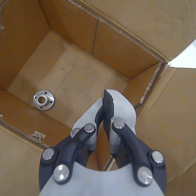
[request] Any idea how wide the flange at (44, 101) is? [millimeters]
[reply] 57
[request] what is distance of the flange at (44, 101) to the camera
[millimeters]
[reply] 309
